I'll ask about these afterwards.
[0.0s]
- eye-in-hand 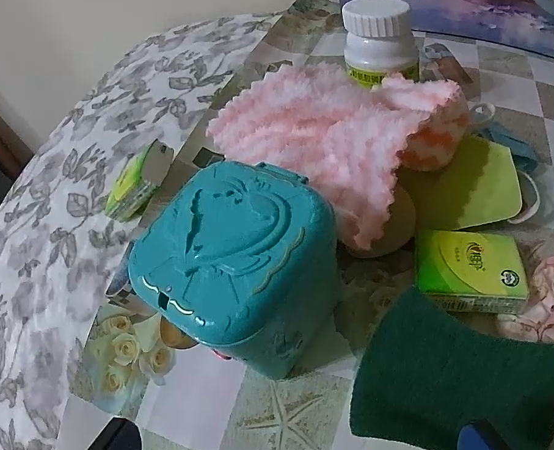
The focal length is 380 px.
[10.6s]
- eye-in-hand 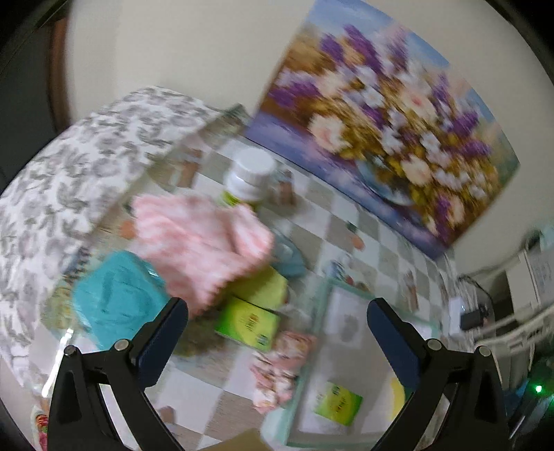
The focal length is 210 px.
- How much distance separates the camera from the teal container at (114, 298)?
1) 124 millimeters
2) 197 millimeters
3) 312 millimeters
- 1
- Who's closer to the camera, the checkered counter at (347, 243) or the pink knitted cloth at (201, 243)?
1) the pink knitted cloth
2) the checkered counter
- 1
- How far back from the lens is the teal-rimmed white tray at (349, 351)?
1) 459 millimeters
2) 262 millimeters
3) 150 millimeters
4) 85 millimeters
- 2
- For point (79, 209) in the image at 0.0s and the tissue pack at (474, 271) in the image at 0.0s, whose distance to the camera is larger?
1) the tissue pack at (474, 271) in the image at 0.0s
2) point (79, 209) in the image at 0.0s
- 2
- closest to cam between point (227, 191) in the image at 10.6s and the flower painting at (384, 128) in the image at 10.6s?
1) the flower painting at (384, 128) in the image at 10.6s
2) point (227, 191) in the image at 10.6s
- 2
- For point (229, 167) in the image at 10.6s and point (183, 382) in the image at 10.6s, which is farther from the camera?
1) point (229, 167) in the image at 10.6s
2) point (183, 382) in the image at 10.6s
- 1
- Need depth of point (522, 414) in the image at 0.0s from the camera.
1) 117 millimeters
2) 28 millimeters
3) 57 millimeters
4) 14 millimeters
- 1
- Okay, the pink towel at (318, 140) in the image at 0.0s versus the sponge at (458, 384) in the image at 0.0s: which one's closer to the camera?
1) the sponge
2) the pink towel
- 1
